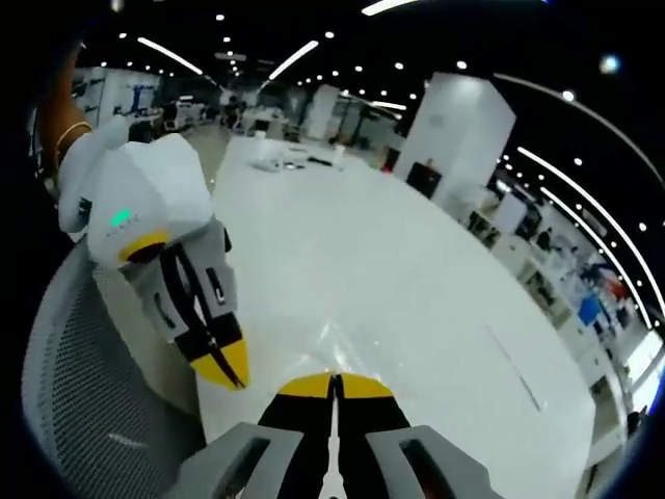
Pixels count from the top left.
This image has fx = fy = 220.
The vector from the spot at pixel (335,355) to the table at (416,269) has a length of 0.320 m.
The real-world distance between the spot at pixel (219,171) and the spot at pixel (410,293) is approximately 0.641 m.
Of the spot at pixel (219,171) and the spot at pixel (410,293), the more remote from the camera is the spot at pixel (219,171).
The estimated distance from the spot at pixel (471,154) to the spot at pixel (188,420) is 2.641 m.
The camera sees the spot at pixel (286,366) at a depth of 0.233 m.
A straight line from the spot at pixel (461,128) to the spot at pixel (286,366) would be 2.531 m long.
